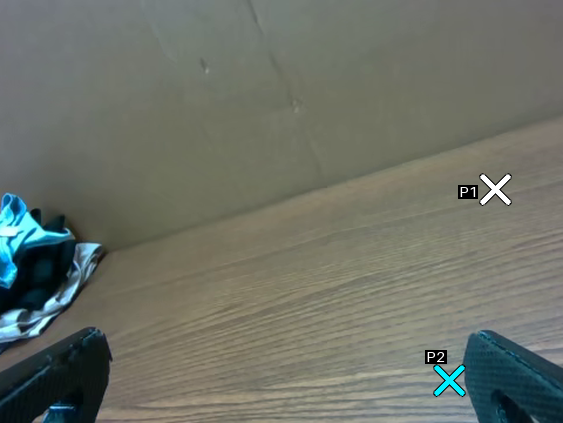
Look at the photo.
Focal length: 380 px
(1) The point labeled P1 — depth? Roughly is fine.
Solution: Around 45cm.
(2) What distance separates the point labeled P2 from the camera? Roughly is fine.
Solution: I'd estimate 27cm.
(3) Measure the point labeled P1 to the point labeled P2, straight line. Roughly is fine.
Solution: That's roughly 27cm.
